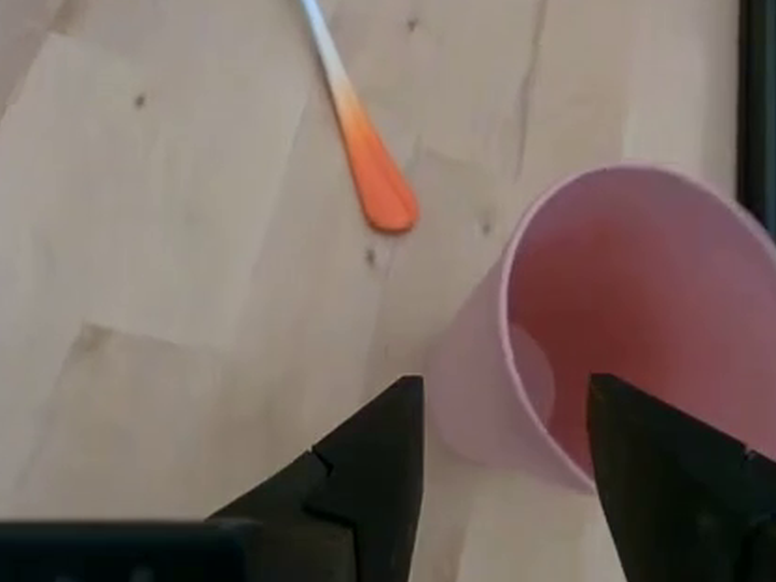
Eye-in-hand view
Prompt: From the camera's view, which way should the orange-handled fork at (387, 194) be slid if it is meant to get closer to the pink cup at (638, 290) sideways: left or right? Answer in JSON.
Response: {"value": "right"}

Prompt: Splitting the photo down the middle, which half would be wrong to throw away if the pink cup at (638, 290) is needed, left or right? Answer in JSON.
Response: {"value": "right"}

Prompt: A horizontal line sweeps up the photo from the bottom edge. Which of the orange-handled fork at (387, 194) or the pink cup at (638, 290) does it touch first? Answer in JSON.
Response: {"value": "the pink cup"}

